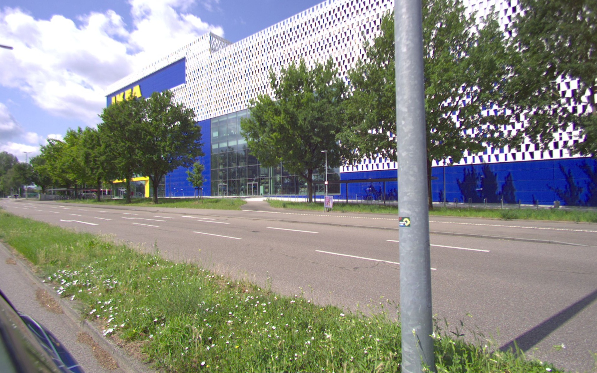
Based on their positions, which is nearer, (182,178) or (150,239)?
(150,239)

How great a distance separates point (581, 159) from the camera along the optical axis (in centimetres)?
2791

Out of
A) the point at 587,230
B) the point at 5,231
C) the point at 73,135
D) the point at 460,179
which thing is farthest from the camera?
the point at 73,135

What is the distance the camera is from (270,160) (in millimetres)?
33204

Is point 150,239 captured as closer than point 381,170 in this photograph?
Yes

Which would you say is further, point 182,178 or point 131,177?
point 182,178

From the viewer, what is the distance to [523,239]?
1085 centimetres

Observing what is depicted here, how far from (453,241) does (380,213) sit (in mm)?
10709

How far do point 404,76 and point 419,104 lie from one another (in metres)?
0.23

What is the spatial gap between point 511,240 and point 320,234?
6835mm

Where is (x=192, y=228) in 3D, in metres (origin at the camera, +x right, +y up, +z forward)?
(-4.58, -1.89, 14.10)

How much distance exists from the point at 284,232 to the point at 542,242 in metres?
9.10

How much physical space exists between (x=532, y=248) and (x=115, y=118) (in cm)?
4166

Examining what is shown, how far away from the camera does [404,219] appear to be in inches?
702

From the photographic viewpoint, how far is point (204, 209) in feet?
100.0

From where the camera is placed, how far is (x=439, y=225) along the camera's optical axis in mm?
14730

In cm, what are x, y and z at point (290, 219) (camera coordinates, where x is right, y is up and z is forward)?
(-20, -207, 1945)

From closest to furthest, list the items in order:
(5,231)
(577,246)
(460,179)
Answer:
(577,246), (5,231), (460,179)

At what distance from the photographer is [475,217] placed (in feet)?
56.7

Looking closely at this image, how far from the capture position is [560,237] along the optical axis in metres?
10.9

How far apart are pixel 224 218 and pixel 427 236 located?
574 inches

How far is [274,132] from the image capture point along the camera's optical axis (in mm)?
27142

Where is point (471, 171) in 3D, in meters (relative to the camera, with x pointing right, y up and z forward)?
(19.02, 1.42, 33.27)
